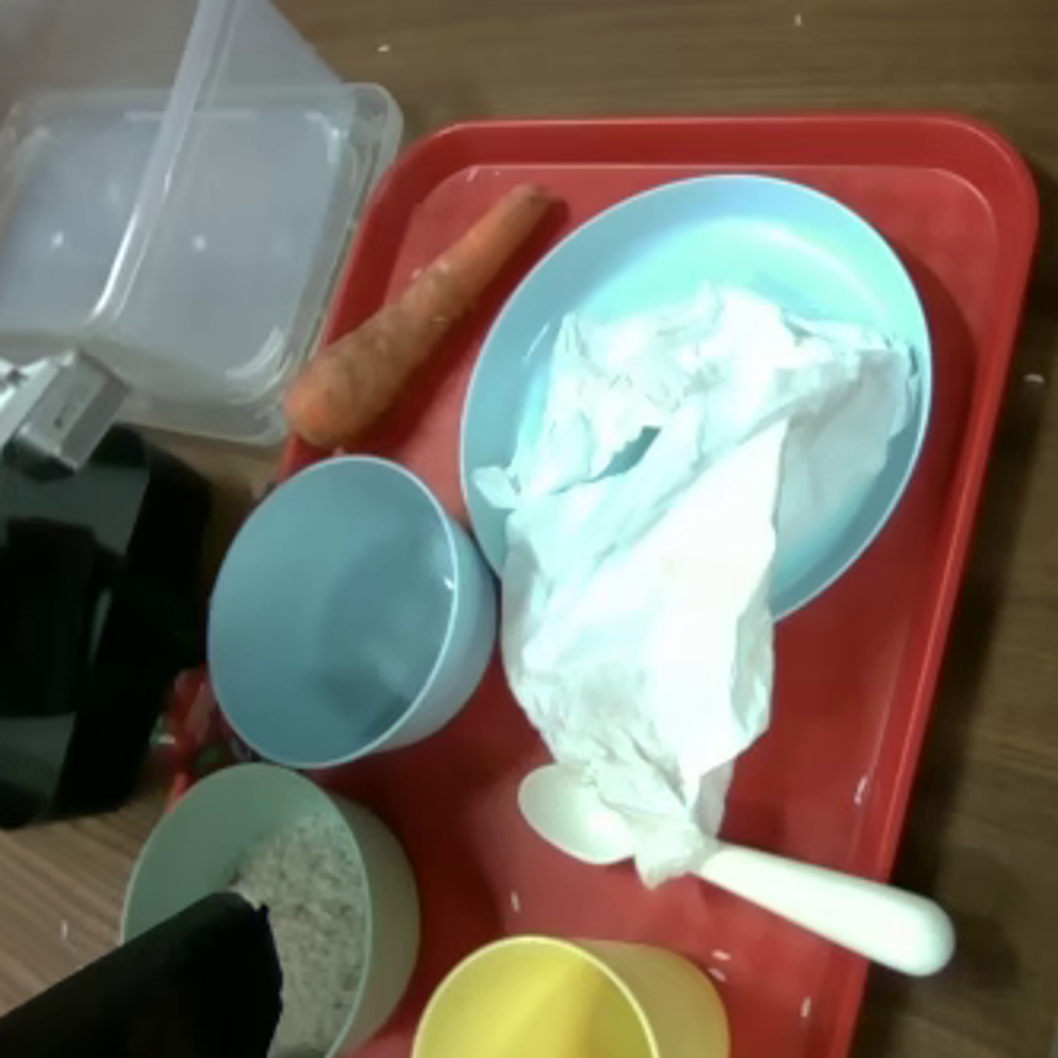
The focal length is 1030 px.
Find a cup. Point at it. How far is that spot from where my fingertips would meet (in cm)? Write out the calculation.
Where the fingertips would meet: at (670, 948), depth: about 9.5 cm
Cup: at (573, 1046), depth: about 33.4 cm
Ahead = object depth - fingertip depth = 33.4 - 9.5 = 23.9 cm
Right of the fingertips: about -3.2 cm
Down from the fingertips: about 12.1 cm
Distance = sqrt(ahead^2 + right^2 + down^2) = sqrt(23.9^2 + (-3.2)^2 + 12.1^2) = 27.0 cm
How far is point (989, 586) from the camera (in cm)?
34.0
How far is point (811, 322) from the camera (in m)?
0.372
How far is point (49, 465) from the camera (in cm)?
35.7
